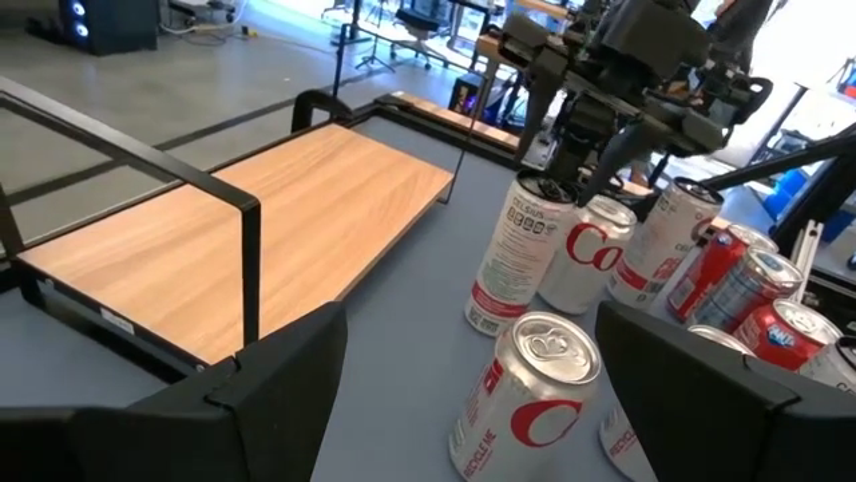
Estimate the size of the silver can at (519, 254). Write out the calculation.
Actual span ≈ 15.8 cm
Edges: (489, 333), (549, 180)
Span in pixels = √((549 − 489)² + (333 − 180)²) = 164 px
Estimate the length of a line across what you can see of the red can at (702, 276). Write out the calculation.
Actual span ≈ 13.0 cm
Edges: (668, 303), (759, 233)
Span in pixels = √((759 − 668)² + (303 − 233)²) = 115 px
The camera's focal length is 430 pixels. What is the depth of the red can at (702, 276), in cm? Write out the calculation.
Depth = focal length × actual span ÷ span in pixels = 430 × 13.0 ÷ 115 = 48.6 cm
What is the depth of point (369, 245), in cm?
41.9
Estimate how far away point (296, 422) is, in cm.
7.7
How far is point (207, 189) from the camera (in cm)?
20.4
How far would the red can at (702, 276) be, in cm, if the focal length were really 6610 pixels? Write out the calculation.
Depth = focal length × actual span ÷ span in pixels = 6610 × 13.0 ÷ 115 = 747.2 cm
